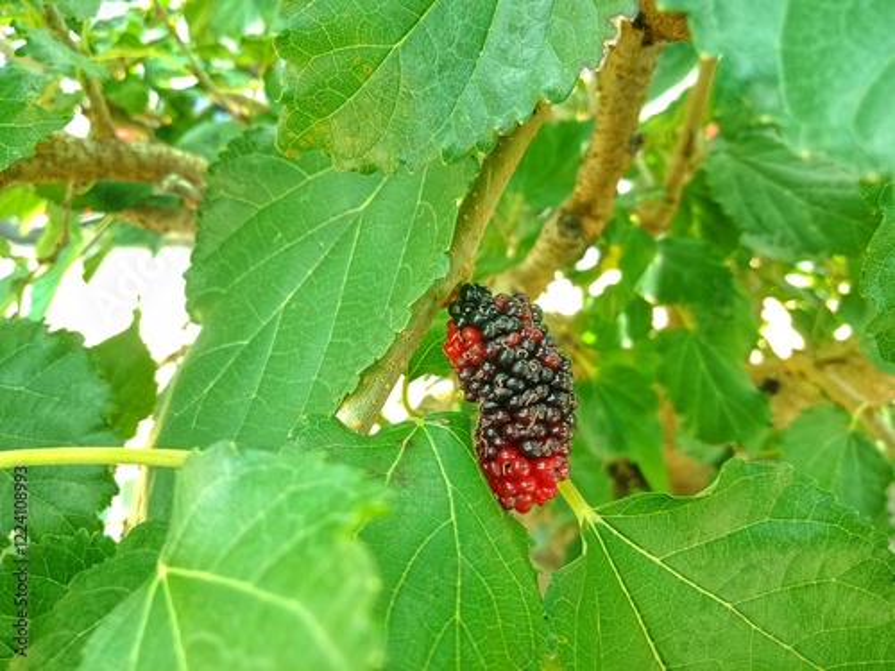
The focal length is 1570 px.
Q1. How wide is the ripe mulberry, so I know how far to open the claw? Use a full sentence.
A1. Side to side, the width of the ripe mulberry is about 0.013 metres.

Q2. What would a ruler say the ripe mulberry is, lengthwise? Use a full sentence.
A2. Tip to tip, the ripe mulberry measures about 0.027 metres.

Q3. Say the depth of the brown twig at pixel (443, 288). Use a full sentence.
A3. The z-distance from the camera to the brown twig at pixel (443, 288) is 0.196 metres.

